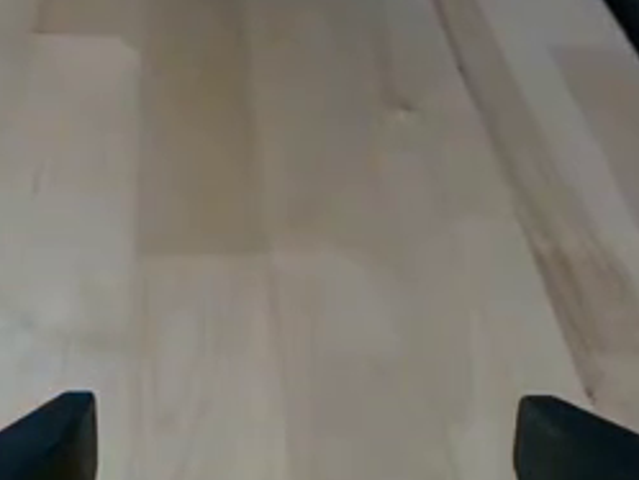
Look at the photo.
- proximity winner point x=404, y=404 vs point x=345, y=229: Point x=404, y=404.
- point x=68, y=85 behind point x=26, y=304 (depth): 3.1 inches.
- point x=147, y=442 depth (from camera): 8.8 inches.
